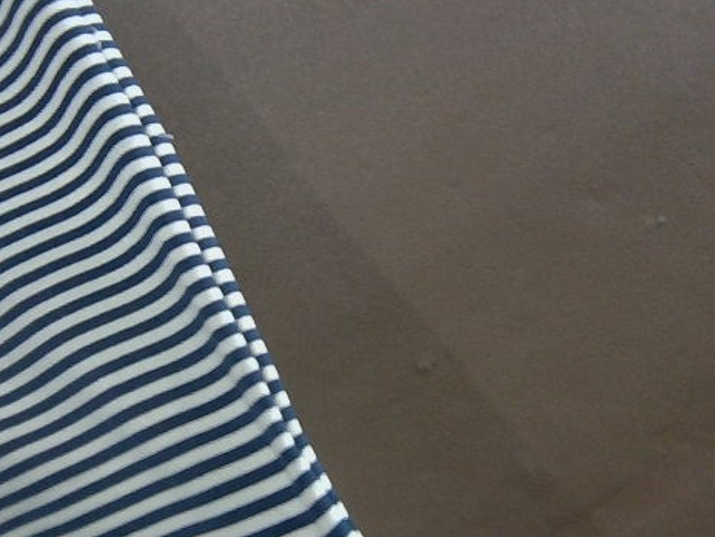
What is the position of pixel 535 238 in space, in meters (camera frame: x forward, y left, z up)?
(0.197, -0.048, 0.008)

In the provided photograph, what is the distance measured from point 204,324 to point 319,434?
0.141ft

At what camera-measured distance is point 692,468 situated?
7.38 inches

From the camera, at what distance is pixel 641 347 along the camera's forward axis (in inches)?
7.56

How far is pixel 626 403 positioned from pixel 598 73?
0.091 m

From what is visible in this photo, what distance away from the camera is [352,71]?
0.670ft

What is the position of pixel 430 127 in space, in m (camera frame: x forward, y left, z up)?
(0.202, -0.020, 0.040)

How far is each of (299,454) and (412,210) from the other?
7.3cm

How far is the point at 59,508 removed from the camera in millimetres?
170

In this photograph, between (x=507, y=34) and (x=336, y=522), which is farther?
(x=507, y=34)

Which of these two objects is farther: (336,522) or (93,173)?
(93,173)

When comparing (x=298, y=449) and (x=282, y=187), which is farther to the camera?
(x=282, y=187)

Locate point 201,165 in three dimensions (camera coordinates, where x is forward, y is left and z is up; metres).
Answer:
(0.200, 0.044, 0.029)

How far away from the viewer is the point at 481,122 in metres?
0.202

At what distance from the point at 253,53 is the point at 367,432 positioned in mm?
112

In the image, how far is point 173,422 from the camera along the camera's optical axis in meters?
0.173

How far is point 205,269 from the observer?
0.181m

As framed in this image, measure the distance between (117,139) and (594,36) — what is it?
0.444 ft

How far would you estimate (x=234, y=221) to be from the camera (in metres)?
0.198

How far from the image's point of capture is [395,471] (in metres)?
0.188
